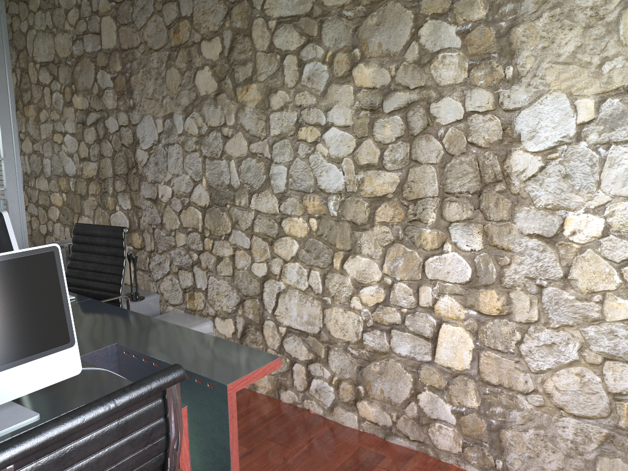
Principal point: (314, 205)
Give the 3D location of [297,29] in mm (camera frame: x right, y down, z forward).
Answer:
(-85, -888, 2748)

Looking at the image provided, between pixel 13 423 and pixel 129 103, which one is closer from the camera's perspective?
pixel 13 423

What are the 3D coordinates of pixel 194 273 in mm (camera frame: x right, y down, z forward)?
(-762, 439, 3470)

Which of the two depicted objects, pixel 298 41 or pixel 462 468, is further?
pixel 298 41

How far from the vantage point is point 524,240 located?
218 cm

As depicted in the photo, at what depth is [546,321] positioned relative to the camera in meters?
2.17

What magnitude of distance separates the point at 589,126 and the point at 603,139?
2.7 inches

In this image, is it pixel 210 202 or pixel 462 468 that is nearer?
pixel 462 468

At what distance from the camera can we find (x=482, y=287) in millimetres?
2318

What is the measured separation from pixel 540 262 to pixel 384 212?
2.37 ft

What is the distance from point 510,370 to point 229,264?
1692 mm

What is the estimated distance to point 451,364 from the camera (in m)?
2.46

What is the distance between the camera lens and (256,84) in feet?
9.68

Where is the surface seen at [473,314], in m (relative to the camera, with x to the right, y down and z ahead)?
(0.69, 0.47, 2.36)

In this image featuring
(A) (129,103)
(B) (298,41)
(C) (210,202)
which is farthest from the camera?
(A) (129,103)

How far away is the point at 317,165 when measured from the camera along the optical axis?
2.77 metres

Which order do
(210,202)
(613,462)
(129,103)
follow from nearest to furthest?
(613,462), (210,202), (129,103)

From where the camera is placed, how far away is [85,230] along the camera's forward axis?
3.22m

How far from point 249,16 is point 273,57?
0.29 metres

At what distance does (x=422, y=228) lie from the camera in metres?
2.45

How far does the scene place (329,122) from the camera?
8.84 feet

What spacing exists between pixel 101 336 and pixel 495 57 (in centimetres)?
195

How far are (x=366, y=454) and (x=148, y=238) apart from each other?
6.64 ft
